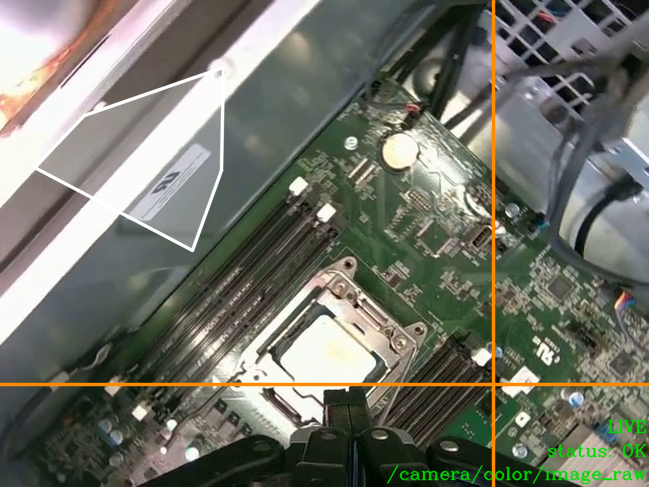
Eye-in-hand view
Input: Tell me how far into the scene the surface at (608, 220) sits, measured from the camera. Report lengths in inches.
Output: 9.7 inches
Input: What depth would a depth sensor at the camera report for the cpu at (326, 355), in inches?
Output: 8.8 inches
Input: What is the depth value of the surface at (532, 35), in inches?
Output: 8.5 inches
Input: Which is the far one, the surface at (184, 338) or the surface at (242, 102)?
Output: The surface at (184, 338)
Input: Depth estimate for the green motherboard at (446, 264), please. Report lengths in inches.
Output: 9.1 inches
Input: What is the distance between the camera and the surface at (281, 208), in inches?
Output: 8.9 inches
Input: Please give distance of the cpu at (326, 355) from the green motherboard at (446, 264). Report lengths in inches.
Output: 3.4 inches
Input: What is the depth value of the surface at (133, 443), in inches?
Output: 9.1 inches
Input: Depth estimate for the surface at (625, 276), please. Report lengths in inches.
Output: 8.9 inches
